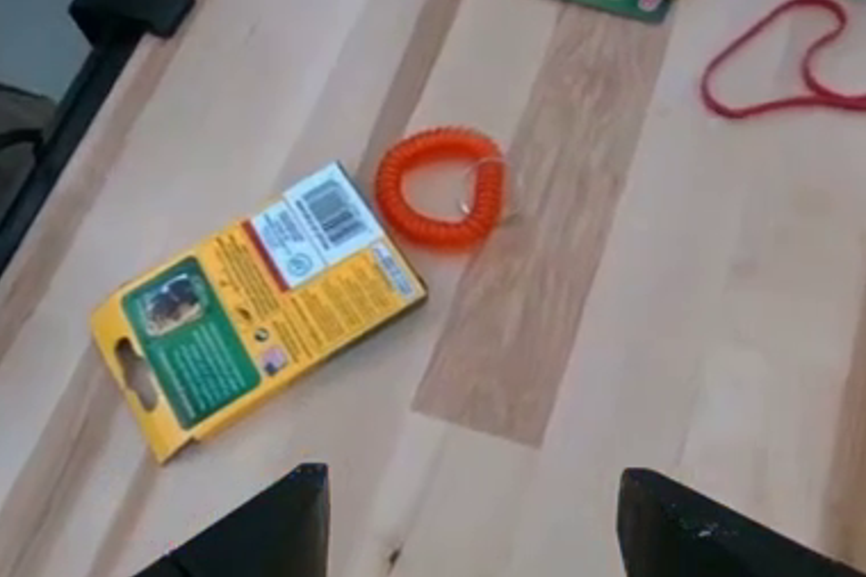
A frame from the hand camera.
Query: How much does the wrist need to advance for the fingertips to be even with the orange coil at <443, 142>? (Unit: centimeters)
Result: 20.8 centimeters
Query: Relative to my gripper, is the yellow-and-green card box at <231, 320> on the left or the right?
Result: left
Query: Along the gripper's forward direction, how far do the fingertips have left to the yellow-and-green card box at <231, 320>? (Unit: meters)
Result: 0.163 meters
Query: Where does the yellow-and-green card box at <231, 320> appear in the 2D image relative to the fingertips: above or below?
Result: above
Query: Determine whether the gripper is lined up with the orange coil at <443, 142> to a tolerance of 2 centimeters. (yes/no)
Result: no
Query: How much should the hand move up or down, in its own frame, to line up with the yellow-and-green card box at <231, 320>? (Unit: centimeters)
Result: down 2.3 centimeters
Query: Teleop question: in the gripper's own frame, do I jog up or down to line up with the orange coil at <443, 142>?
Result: up
